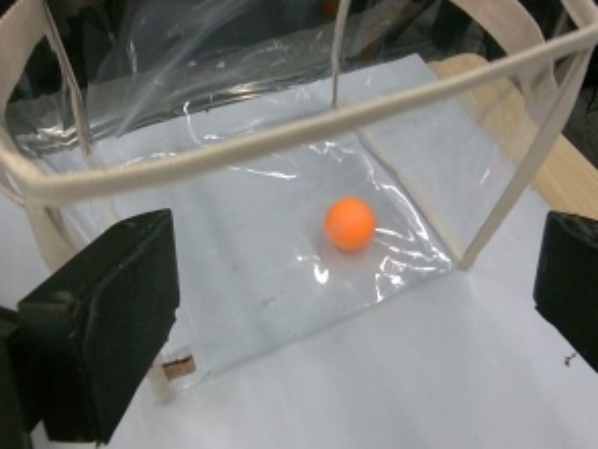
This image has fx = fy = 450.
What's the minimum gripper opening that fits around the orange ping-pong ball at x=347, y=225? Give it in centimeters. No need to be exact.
4 cm
